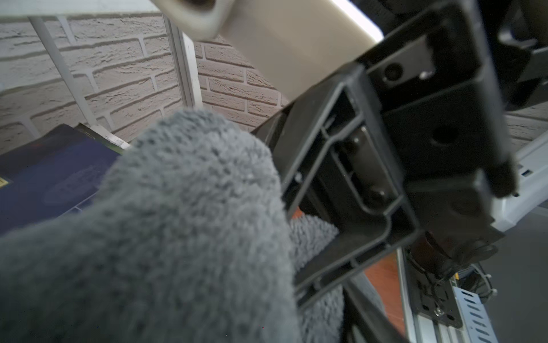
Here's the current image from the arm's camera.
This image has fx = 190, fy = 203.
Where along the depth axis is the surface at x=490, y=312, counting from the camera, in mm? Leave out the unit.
318
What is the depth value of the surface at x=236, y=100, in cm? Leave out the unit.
67.4
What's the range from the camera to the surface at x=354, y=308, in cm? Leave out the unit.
6.7
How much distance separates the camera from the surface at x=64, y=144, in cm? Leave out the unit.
22.5
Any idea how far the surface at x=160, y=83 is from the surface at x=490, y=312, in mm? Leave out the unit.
869
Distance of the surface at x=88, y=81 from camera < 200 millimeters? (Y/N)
N
